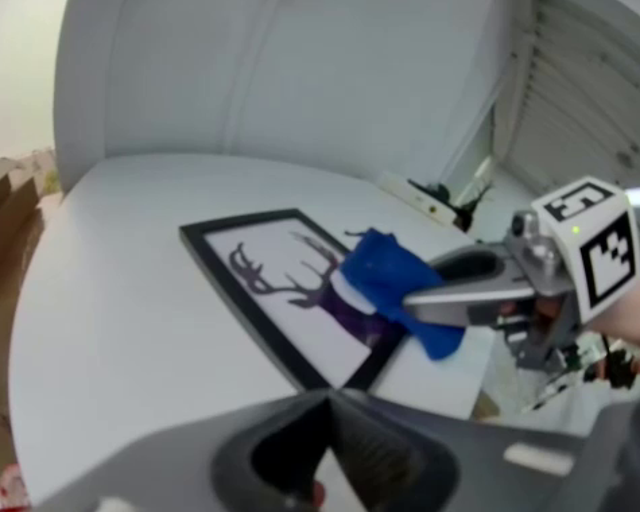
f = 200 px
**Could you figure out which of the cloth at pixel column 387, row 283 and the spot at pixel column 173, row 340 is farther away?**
The cloth at pixel column 387, row 283

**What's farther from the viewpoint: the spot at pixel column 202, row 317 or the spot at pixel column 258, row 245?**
The spot at pixel column 258, row 245

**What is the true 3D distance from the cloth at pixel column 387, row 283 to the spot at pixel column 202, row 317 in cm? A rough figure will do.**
14 cm

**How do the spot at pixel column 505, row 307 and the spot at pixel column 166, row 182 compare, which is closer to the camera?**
The spot at pixel column 505, row 307

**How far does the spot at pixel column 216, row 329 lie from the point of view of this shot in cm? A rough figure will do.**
12 cm

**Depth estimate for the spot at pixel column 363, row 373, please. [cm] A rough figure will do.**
12 cm

